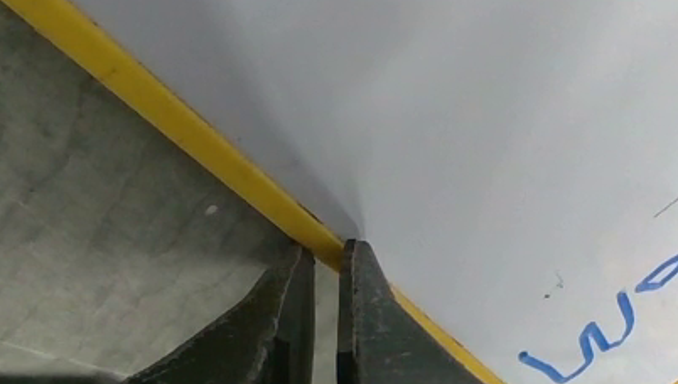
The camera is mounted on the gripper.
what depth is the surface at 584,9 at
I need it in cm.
13.8 cm
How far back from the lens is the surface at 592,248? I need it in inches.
7.5 in
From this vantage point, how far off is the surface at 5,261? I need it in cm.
12.6 cm
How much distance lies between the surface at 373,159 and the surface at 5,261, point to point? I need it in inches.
2.7 in
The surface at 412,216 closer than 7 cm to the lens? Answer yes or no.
no
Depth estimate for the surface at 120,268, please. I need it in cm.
13.6 cm
